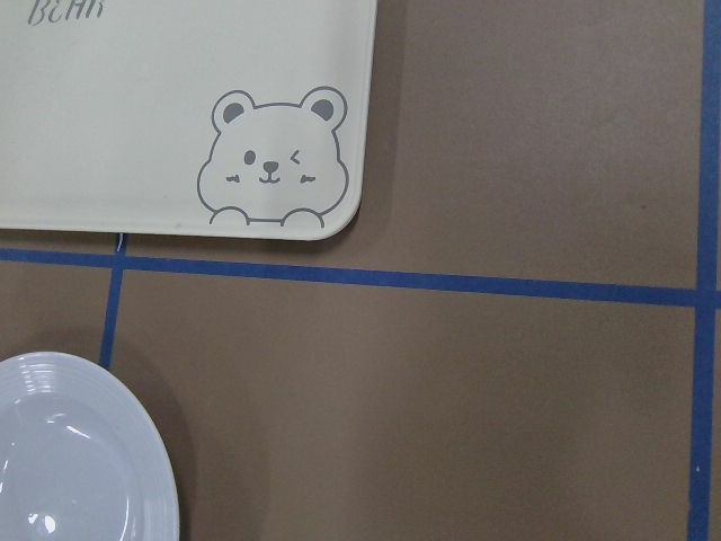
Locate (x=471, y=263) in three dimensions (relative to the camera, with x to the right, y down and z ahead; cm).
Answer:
(6.9, -0.4, 32.8)

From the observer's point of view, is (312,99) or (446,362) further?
(312,99)

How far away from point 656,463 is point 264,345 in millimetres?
247

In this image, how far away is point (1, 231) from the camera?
0.432 meters

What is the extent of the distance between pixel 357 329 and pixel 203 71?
0.230m

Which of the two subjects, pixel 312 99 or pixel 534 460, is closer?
pixel 534 460

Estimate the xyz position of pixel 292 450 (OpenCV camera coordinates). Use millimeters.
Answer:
(-46, 120, 344)

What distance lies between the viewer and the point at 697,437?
0.284 meters

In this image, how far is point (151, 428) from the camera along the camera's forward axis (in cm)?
33.3

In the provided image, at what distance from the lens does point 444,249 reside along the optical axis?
333mm

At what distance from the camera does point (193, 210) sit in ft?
1.258

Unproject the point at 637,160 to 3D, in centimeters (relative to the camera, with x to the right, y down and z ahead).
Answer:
(16.4, -6.4, 31.0)

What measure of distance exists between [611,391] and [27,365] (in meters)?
0.386

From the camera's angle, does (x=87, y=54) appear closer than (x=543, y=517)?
No

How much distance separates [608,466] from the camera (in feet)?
0.965

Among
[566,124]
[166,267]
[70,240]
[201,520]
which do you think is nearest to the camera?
[566,124]

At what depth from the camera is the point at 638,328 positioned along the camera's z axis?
0.299 m

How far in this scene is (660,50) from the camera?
0.314 m

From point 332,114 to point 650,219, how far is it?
21.3cm

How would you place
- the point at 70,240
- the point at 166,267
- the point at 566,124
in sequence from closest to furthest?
1. the point at 566,124
2. the point at 166,267
3. the point at 70,240

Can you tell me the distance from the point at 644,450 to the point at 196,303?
0.300m

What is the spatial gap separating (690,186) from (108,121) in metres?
0.413

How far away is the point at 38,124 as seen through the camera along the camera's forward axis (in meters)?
0.433
